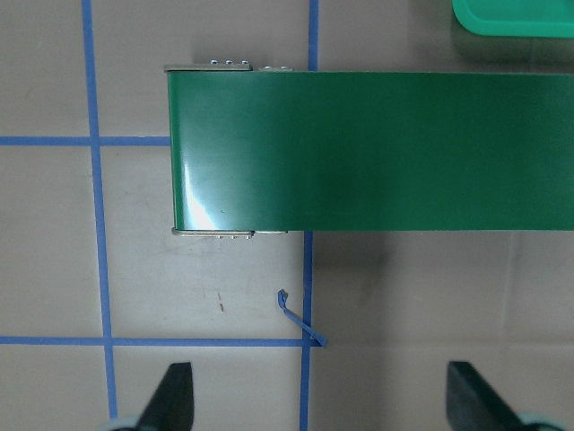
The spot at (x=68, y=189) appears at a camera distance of 47.1 centimetres.
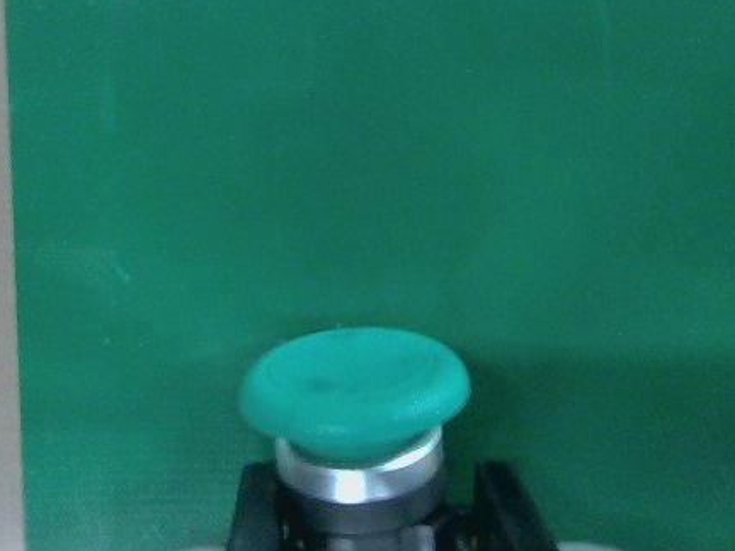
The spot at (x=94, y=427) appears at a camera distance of 15.3 centimetres.
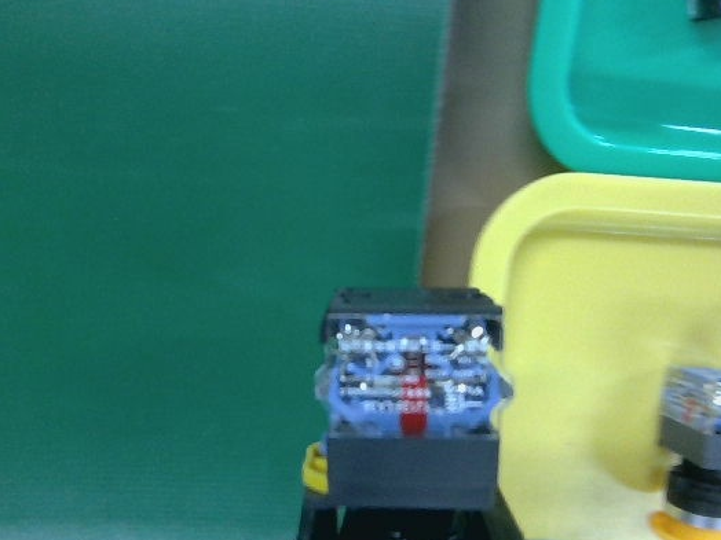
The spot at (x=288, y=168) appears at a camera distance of 18.6 centimetres.
